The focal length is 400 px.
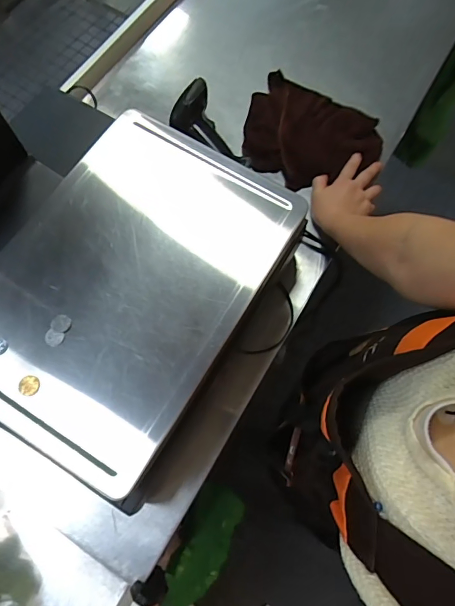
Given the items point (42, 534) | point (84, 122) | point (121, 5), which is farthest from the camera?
point (121, 5)

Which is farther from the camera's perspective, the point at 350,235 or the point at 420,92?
the point at 420,92

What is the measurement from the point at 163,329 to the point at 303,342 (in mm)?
874

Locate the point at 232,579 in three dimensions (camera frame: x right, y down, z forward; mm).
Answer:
(14, 832, 1208)

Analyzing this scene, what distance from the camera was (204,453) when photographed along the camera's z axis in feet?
1.753

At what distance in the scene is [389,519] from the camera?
0.811ft

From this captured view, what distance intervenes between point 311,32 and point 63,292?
0.643 meters

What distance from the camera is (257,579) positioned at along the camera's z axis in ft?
4.002

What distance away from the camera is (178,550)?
2.004ft

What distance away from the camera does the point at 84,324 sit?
412 mm

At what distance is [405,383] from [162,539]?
36.2cm

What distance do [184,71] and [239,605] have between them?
4.530ft

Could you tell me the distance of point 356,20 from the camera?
0.720m

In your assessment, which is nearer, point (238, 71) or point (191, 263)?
point (191, 263)

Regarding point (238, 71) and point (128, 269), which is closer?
point (128, 269)

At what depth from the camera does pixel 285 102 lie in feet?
2.201

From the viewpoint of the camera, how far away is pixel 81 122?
0.580 m

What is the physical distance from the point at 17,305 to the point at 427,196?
1.581 m

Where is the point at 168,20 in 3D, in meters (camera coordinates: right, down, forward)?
(-0.106, -0.504, 0.715)

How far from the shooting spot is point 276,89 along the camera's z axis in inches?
26.71

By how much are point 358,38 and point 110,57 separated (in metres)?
0.506

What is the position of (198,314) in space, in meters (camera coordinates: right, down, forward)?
(-0.030, 0.012, 0.415)

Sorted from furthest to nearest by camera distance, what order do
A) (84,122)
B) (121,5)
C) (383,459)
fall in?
(121,5)
(84,122)
(383,459)
